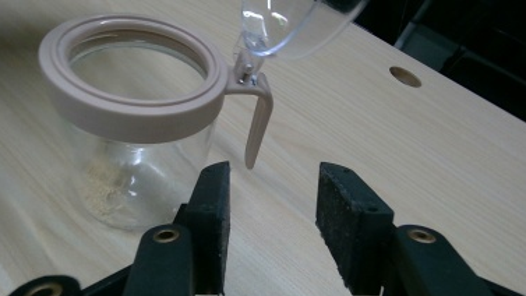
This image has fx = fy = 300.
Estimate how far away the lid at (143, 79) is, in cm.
12.0
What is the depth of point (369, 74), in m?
0.403
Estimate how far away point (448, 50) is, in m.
1.386
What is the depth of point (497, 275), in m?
0.235
